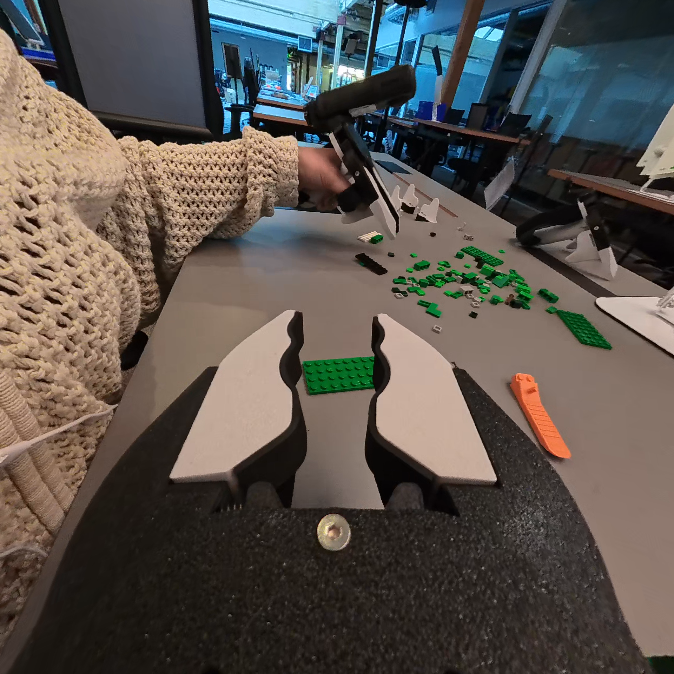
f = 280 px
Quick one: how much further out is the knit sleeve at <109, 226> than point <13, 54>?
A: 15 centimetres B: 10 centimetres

B

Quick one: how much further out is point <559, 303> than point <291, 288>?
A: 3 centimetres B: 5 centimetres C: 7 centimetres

C

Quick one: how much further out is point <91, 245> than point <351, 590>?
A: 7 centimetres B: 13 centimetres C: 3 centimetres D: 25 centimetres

B

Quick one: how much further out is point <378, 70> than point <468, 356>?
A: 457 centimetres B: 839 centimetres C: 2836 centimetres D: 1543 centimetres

A

